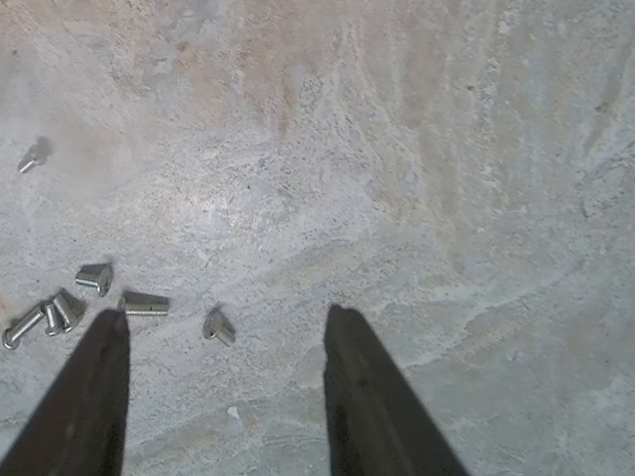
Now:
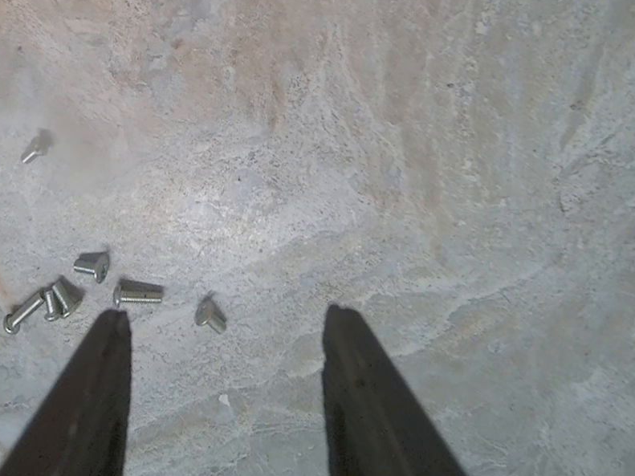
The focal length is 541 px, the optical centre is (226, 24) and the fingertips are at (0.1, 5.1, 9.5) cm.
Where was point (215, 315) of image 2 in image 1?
[224, 326]
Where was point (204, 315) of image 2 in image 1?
[212, 327]
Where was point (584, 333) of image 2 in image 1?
[604, 340]
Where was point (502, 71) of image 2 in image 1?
[525, 73]
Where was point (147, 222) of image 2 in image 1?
[152, 232]
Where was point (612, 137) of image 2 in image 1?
out of view
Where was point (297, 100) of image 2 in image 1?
[309, 105]
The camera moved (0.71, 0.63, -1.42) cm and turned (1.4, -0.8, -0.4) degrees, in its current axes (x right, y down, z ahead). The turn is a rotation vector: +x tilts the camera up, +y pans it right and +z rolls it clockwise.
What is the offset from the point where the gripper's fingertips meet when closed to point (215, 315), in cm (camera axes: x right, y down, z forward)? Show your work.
Same point in image 1: (224, 326)
Lens distortion: small
Corrected for the turn = (224, 326) rotated by (-1.4, 0.8, 0.4) degrees = (229, 344)
Shift in y = 344 - 315 = 29 px
Pixels from centre = 344 - 24 = 320 px
Depth = (focal length × move down - pixels from centre × move ahead) / shift = (541 × 0.63 - 320 × (-1.42)) / 29 = (340.83 - (-454.4)) / 29 = 795.23 / 29 = 27.4 cm
Right of the camera ≈ -0.5 cm
Down from the camera ≈ 13.7 cm
Offset = (right, down, depth) - fingertips = (-0.5, 13.7, 27.4) - (0.1, 5.1, 9.5) = (-0.6, 8.6, 17.9) cm
Between the fingers? no
